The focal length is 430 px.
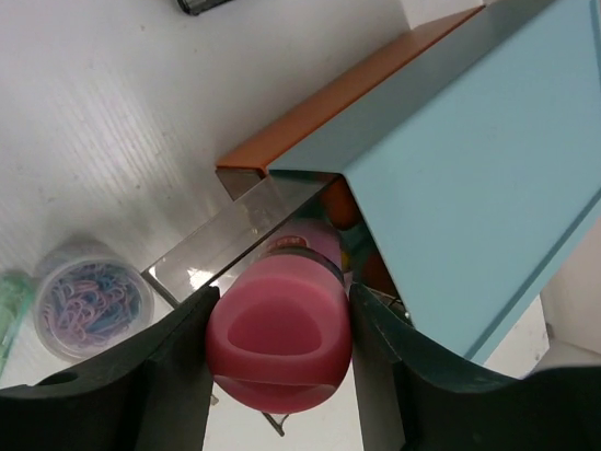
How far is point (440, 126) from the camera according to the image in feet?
0.702

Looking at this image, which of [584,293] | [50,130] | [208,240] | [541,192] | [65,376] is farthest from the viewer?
[584,293]

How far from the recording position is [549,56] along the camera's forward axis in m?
0.260

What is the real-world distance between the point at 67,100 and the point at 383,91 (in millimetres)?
185

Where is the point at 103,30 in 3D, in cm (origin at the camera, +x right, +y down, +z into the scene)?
(-11.7, -11.6, 25.7)

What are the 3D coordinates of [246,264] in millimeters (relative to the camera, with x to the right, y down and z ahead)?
(-22, 16, 179)

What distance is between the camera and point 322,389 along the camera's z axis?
4.55 inches

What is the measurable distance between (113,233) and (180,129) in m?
0.081

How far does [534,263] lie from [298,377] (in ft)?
0.770

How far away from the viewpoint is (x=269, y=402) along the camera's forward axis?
117 millimetres

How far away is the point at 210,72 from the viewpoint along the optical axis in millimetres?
297

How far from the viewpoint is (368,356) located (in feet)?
0.333

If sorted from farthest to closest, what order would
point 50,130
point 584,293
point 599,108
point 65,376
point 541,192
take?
point 584,293 > point 599,108 > point 541,192 > point 50,130 > point 65,376

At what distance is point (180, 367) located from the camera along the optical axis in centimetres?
9.4

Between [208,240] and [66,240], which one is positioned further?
[66,240]

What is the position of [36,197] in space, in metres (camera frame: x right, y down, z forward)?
(-0.153, -0.016, 0.249)

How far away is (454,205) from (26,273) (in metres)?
0.247

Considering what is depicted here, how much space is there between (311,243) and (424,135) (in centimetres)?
8.1

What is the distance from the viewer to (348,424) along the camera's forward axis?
419mm

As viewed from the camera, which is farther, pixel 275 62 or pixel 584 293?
pixel 584 293

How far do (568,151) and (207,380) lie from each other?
11.15 inches

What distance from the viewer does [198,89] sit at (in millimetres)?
294

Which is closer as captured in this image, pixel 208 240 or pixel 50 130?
pixel 208 240
